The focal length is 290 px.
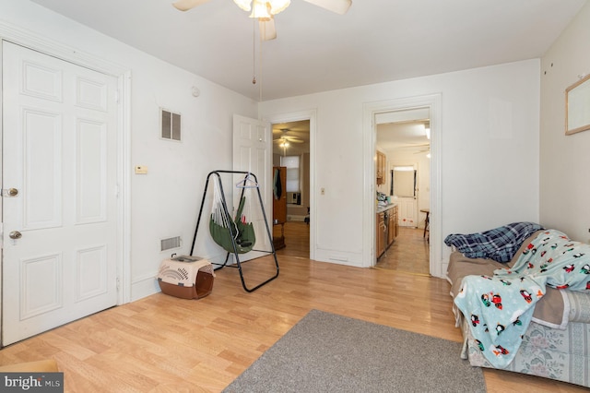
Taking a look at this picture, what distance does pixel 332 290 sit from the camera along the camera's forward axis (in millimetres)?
3301

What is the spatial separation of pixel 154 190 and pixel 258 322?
6.09 feet

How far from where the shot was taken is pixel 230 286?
11.1 ft

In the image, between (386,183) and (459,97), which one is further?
(386,183)

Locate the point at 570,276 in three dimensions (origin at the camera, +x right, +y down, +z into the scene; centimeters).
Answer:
(166, 48, 172)

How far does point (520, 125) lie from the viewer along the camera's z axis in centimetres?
332

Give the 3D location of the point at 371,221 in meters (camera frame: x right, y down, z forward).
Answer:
(1.11, 0.37, 4.18)

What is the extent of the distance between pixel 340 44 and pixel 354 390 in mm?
2943

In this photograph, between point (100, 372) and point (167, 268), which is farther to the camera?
point (167, 268)

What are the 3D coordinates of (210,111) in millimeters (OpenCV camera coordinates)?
(-1166, -1178, 3941)

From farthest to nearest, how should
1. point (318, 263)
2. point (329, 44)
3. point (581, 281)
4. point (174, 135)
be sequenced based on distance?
point (318, 263) → point (174, 135) → point (329, 44) → point (581, 281)

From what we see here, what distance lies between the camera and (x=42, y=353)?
2.05m

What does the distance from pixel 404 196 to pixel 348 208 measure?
540cm

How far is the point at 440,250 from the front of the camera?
146 inches

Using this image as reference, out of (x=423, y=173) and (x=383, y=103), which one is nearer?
(x=383, y=103)

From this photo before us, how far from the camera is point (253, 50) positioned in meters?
3.03

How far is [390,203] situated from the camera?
641 centimetres

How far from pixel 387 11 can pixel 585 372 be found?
2.79 m

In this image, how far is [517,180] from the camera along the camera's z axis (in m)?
3.35

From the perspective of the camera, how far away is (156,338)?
2.26 metres

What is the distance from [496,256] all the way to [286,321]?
2272 mm

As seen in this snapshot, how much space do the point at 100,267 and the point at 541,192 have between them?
4.70m

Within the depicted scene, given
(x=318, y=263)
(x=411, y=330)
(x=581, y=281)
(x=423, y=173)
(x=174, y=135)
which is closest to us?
(x=581, y=281)
